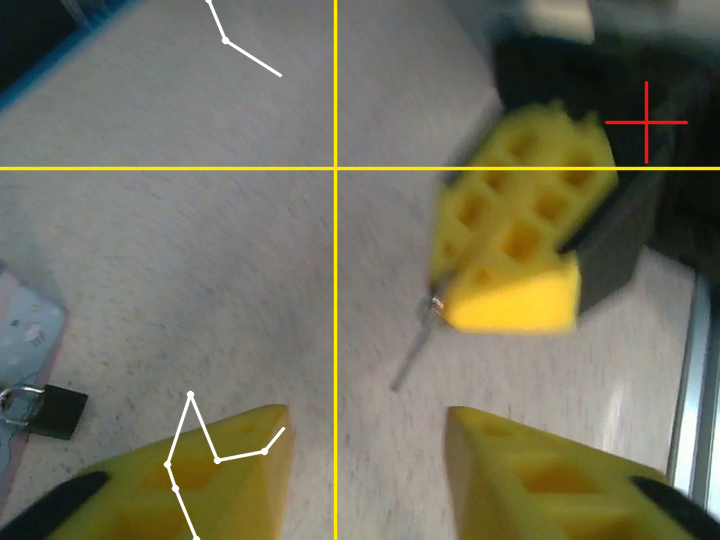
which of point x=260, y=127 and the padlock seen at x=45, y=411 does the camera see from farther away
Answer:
Point x=260, y=127.
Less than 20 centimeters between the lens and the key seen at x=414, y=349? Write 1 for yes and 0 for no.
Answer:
0
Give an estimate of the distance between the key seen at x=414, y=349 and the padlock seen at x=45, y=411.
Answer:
26.1 centimeters.
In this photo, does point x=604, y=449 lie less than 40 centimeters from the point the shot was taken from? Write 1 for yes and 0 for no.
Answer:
1
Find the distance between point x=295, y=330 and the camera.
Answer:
34.3 centimeters.
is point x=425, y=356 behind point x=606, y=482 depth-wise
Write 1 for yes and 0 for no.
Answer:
1
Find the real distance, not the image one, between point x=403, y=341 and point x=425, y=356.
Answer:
2.0 centimeters.
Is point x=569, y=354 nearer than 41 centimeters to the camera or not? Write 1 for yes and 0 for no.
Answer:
1
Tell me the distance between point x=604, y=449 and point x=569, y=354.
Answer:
6.5 centimeters.
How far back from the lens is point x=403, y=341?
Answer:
33.2 centimeters.
